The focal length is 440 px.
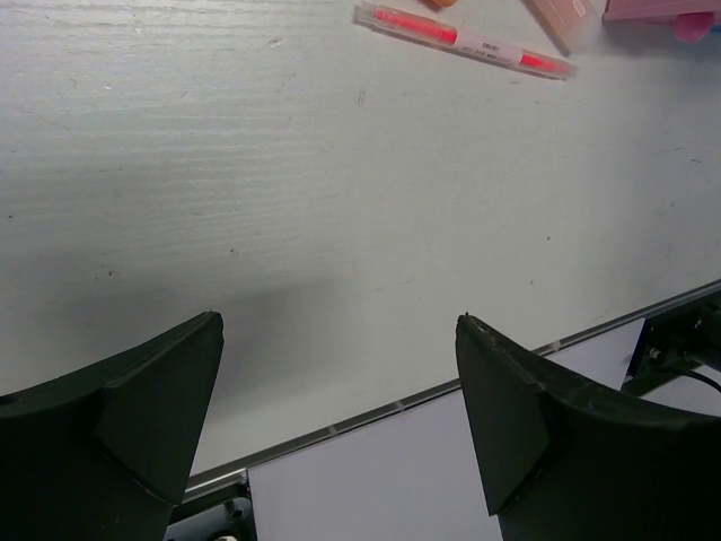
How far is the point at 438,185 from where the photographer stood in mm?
263

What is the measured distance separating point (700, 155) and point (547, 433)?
1.399 ft

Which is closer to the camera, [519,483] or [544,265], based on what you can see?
[519,483]

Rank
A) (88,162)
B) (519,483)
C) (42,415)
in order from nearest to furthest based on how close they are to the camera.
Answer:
1. (42,415)
2. (519,483)
3. (88,162)

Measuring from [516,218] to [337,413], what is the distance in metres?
0.179

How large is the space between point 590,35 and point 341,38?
17.2 centimetres

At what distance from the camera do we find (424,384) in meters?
0.324

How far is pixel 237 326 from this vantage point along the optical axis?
23.3 centimetres

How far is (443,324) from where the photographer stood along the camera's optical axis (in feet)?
1.017

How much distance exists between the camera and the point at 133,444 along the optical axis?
9.1 centimetres

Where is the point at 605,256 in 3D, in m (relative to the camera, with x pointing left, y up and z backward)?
(-0.207, 0.011, -0.376)

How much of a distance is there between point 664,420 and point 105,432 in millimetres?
89

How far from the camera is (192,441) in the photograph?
0.407 feet

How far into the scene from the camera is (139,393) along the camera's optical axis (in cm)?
9.3

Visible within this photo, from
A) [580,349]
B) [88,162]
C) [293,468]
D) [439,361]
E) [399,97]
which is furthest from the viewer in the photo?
[580,349]

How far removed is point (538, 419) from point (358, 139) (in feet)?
0.582

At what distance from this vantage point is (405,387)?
31.6cm

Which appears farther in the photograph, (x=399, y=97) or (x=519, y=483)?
(x=399, y=97)

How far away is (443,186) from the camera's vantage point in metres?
0.266

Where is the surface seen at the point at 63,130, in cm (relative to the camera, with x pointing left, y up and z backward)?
(11.4, 5.4, -16.6)

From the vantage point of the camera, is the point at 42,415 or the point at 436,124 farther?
the point at 436,124

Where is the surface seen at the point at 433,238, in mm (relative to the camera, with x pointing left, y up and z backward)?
(-45, 20, -277)

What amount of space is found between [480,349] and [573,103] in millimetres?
242
